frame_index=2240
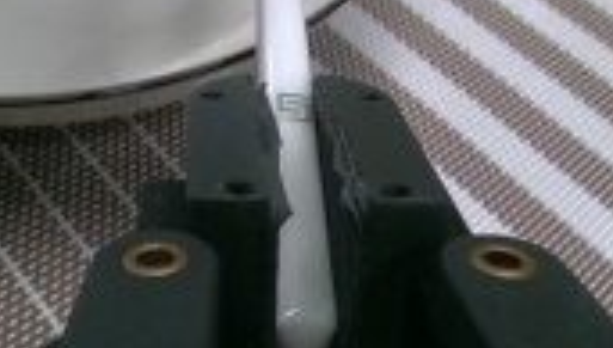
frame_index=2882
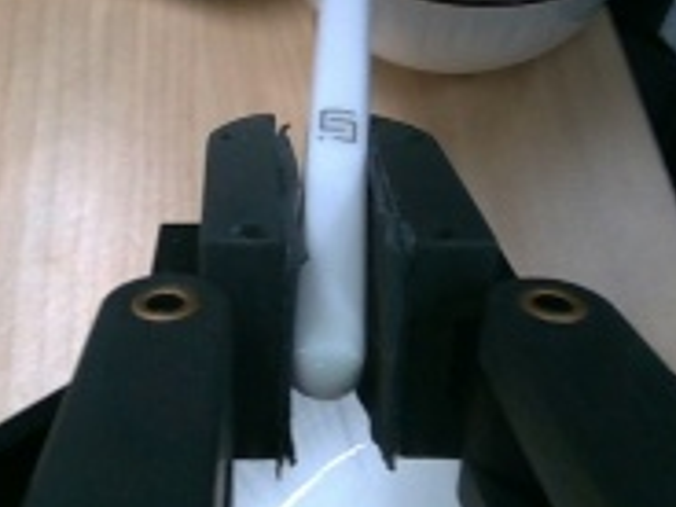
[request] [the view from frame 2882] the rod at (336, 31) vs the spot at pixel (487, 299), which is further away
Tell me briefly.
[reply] The rod at (336, 31) lies farther out.
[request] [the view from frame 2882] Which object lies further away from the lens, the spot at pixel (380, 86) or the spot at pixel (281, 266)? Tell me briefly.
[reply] the spot at pixel (380, 86)
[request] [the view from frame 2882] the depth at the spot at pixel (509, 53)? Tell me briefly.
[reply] About 243 mm from the camera.
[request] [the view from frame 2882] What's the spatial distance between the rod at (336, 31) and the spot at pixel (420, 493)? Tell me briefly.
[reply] Estimated: 132 mm.
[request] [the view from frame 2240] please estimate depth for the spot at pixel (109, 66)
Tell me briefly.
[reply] That's 158 mm.
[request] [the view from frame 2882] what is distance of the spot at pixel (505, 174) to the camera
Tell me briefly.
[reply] About 265 mm.
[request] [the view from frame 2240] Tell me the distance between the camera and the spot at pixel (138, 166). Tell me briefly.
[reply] 155 mm or so.
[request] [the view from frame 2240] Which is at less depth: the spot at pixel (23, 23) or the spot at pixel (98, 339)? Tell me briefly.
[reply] The spot at pixel (98, 339) is nearer.
